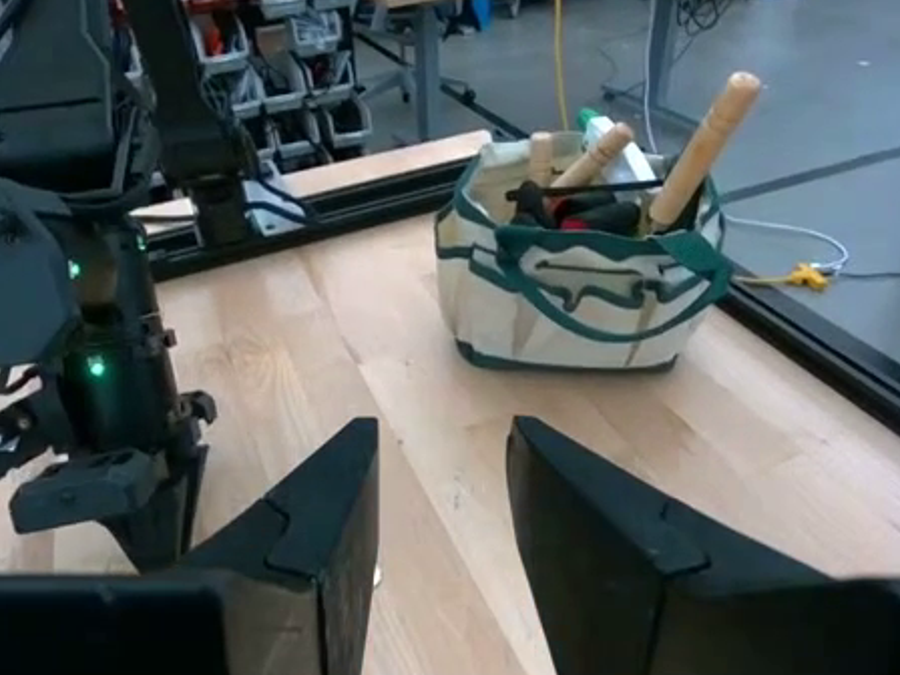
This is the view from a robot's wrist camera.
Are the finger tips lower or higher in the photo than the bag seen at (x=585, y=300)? lower
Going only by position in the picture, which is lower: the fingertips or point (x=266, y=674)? point (x=266, y=674)
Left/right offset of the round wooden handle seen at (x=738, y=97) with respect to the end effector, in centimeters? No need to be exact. 17 cm to the right
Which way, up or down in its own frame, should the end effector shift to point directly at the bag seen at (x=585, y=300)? down
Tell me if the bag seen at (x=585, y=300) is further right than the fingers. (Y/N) Y
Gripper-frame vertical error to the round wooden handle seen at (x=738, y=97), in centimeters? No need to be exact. 5 cm up
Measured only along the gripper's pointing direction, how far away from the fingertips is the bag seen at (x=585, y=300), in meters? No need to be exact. approximately 0.31 m
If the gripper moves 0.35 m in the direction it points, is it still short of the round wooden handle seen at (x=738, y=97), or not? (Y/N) N
